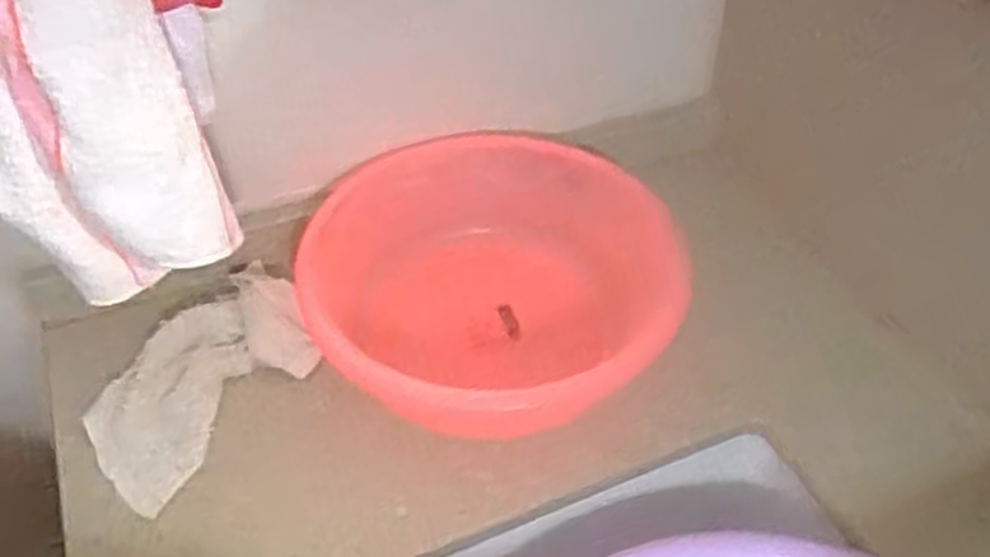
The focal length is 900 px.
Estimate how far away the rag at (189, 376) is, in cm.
58.6
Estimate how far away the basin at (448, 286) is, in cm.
61.0
